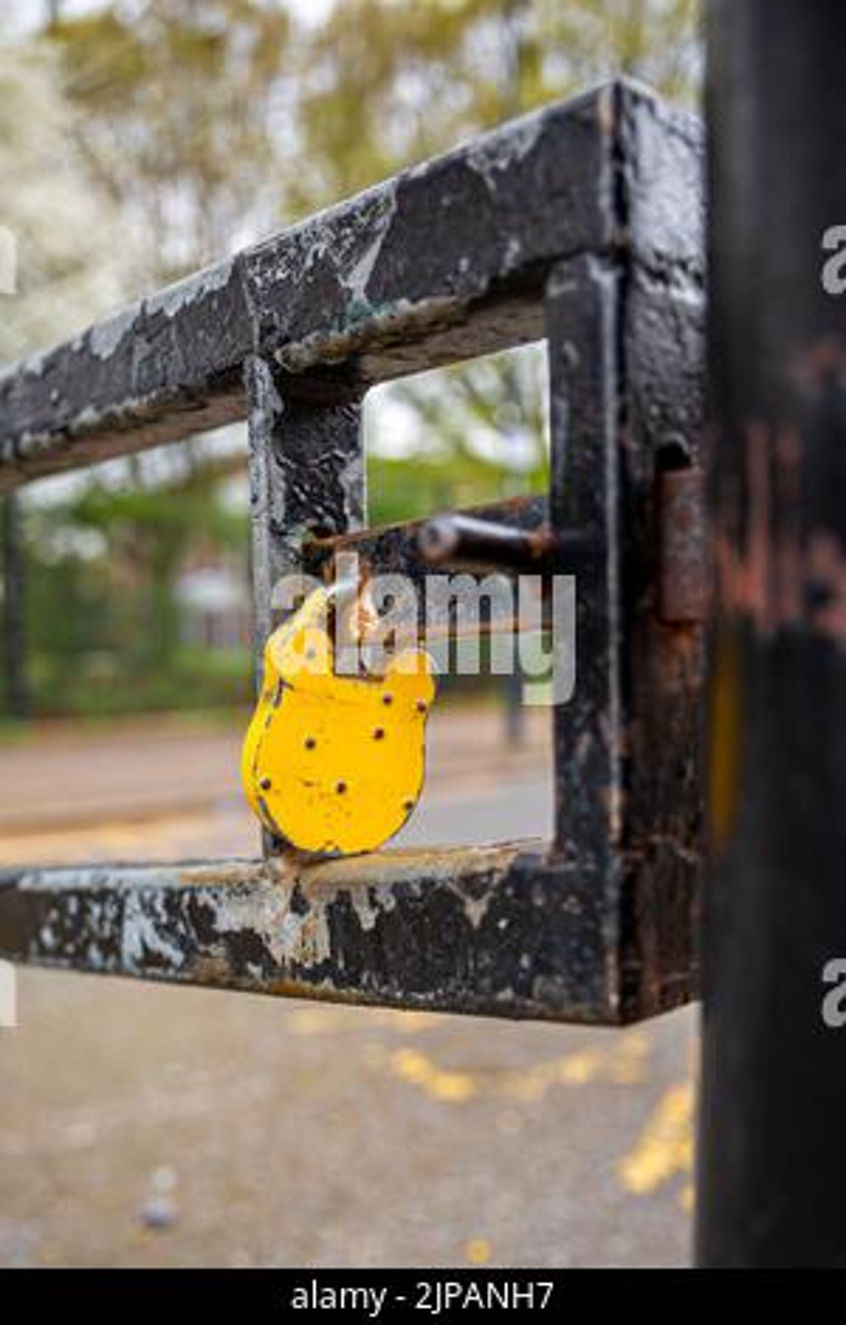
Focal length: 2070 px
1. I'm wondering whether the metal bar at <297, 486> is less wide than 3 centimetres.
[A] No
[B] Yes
A
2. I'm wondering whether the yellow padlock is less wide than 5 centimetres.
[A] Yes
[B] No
B
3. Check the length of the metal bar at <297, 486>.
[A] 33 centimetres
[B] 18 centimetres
B
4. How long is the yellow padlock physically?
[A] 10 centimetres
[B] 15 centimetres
A
